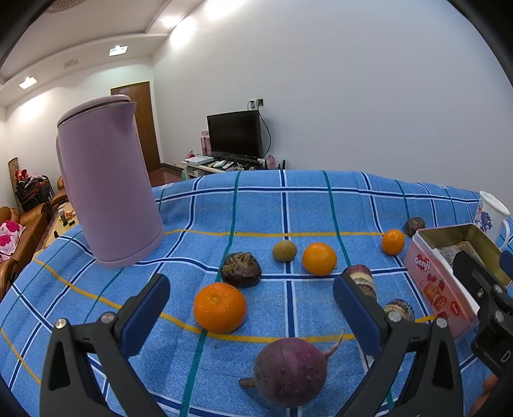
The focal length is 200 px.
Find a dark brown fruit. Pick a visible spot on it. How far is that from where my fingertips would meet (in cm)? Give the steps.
Where the fingertips would meet: at (251, 270), depth ≈ 13.1 cm
Dark brown fruit: at (241, 271), depth ≈ 19.8 cm
Forward = object depth - fingertip depth = 19.8 - 13.1 = 6.7 cm
Right of the fingertips ≈ -1.0 cm
Down from the fingertips ≈ 1.9 cm
Total distance = √(forward² + right² + down²) = √(6.7² + (-1.0)² + 1.9²) = 7.0 cm
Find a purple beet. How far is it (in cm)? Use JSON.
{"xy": [291, 368], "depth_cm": 8.8}
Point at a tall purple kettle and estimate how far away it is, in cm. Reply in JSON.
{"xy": [104, 173], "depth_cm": 18.6}
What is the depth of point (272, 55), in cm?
124.0
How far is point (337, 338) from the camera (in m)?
0.140
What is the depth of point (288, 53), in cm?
114.3
